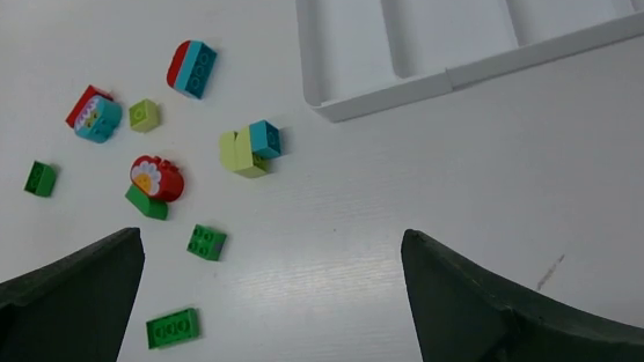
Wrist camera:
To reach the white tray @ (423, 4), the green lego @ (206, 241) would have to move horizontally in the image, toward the right.
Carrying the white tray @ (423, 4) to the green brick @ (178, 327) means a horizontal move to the left in the frame.
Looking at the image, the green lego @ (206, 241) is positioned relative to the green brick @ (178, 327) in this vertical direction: up.
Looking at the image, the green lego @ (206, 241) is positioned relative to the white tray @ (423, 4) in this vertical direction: down.
